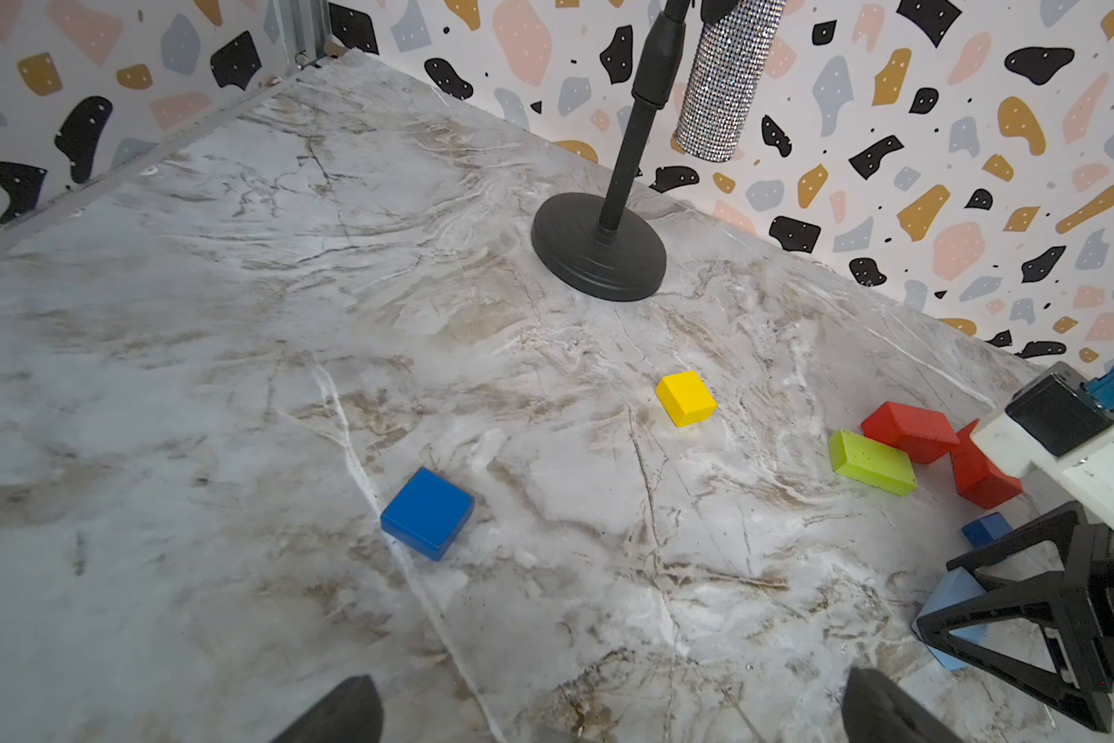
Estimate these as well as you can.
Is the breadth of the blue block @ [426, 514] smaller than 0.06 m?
yes

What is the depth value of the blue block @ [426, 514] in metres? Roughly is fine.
0.22

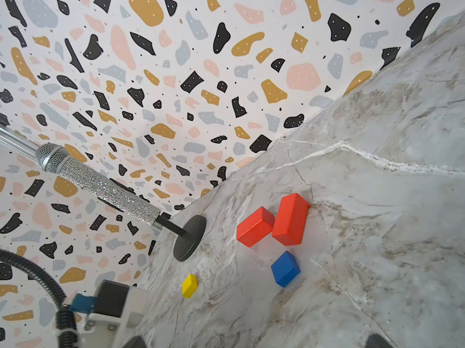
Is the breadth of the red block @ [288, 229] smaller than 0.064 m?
yes

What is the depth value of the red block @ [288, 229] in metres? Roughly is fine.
0.33

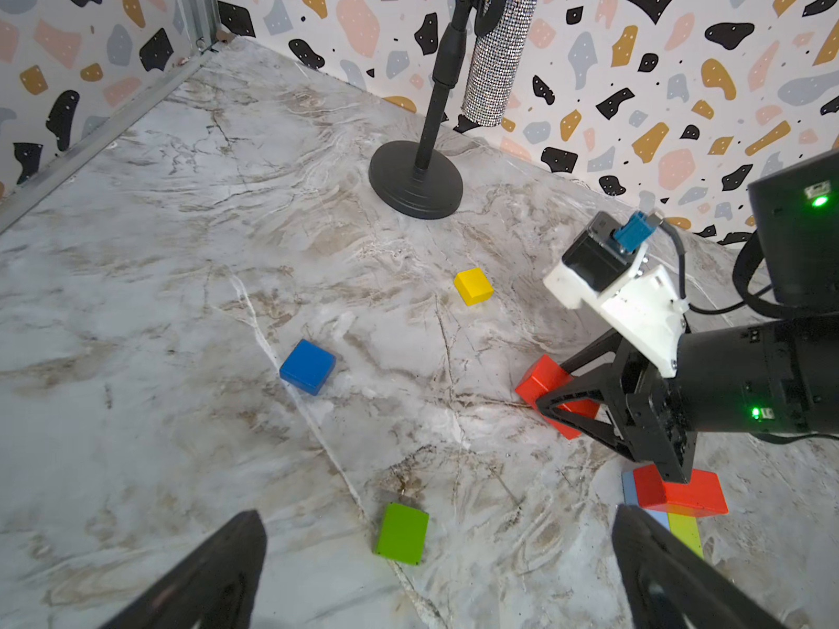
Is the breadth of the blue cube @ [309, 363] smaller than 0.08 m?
yes

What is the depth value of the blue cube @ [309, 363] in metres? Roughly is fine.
0.27

